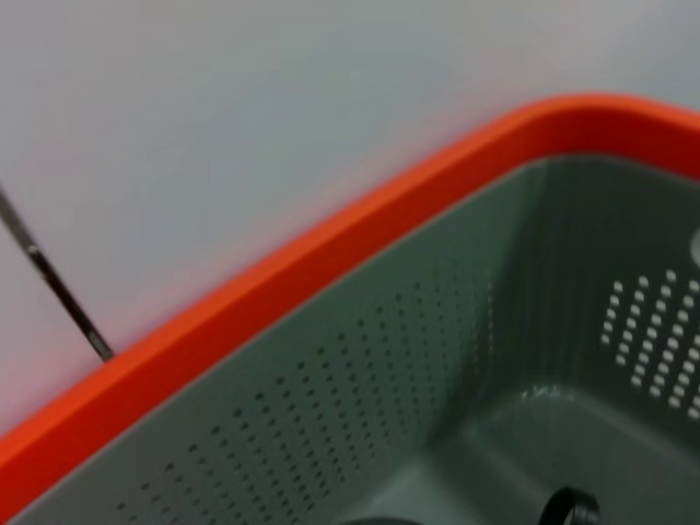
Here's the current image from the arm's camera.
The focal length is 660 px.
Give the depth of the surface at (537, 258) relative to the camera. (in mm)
316
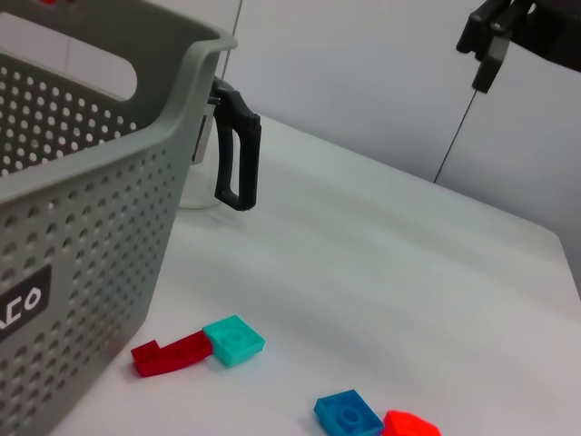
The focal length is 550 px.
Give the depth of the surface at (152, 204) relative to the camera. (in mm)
285
